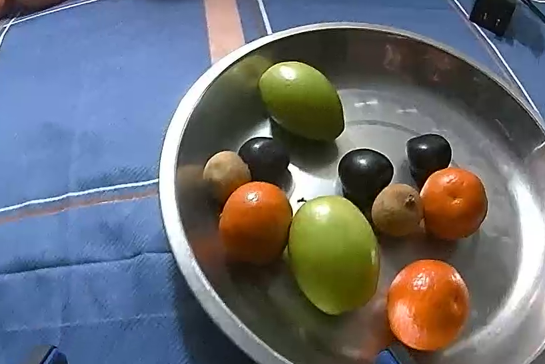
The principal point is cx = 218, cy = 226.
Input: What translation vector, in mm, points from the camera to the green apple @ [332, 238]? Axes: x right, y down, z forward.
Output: (47, 0, 164)
